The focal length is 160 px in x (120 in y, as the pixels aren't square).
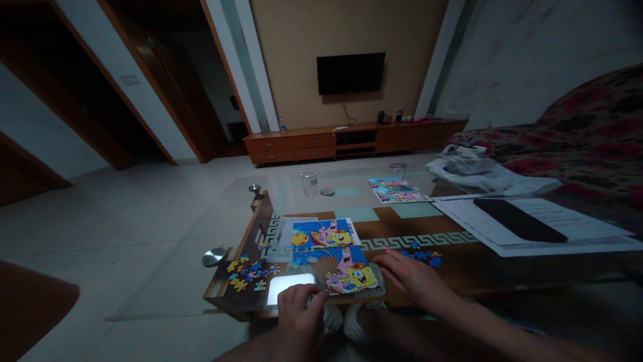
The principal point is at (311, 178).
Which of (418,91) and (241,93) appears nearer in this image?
(241,93)

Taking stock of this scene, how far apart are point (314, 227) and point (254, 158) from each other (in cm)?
154.0

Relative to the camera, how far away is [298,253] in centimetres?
35.4

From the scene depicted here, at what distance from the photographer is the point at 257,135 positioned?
1.883m

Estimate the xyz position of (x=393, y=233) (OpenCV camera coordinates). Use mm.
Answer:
(349, 307, 665)

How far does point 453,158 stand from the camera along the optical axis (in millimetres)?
595

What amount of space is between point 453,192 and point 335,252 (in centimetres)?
59.6

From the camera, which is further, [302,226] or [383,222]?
[383,222]

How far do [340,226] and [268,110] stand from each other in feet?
6.168

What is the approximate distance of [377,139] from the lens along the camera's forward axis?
1.806m

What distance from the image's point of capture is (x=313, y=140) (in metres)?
1.690

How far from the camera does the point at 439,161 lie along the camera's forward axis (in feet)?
2.195

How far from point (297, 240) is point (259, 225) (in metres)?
0.320

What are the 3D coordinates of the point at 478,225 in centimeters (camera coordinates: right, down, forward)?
(41.3, 15.3, 38.6)

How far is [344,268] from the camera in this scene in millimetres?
314

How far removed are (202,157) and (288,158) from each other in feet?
4.215

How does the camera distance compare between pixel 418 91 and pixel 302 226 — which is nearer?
pixel 302 226

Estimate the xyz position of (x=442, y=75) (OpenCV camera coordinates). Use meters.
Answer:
(1.343, -1.395, 1.597)

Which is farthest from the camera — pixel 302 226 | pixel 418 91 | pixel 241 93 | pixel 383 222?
pixel 418 91

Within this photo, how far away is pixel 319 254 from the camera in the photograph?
0.346 meters

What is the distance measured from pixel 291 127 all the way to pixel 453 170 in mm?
1690

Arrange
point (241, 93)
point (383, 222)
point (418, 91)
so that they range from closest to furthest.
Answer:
point (383, 222), point (241, 93), point (418, 91)

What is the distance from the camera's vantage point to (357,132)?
5.667ft
